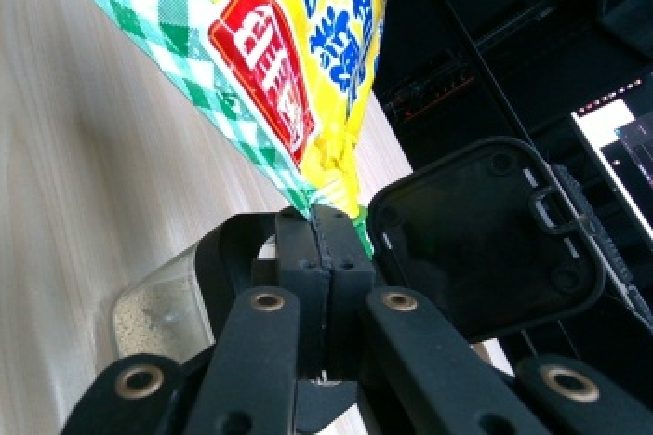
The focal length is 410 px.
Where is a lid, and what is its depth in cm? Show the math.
Pixel: (480, 238)
Opposite edges: (439, 163), (522, 327)
Size in the image = sqrt((522 - 439)**2 + (327 - 163)**2) = 184 px
Actual size ~ 7.2 cm
Distance from the camera = focal length * actual size / size in the image = 410 * 7.2 / 184 = 16.0 cm
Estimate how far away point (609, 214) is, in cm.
145.8
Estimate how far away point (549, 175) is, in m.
0.151
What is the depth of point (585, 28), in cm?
168.7
